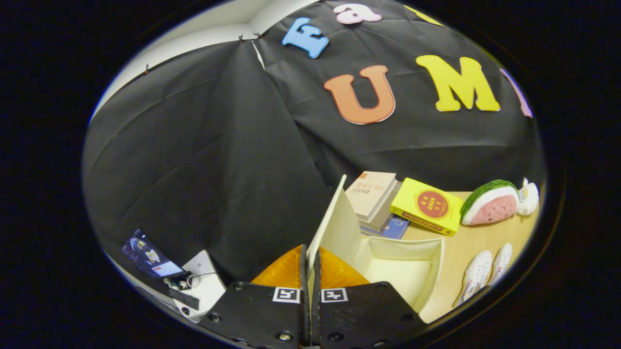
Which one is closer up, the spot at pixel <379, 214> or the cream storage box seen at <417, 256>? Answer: The cream storage box seen at <417, 256> is closer.
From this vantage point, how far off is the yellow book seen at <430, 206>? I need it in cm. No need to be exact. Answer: Somewhere near 42 centimetres.
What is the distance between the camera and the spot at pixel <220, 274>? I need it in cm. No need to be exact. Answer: I'd say 62 centimetres.
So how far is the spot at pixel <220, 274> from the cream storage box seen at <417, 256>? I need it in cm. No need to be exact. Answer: approx 99 centimetres
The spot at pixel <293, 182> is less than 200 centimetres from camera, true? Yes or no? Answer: yes
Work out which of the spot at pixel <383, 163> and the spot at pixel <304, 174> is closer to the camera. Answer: The closer one is the spot at pixel <383, 163>.
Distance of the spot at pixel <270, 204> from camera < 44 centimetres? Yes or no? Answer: no
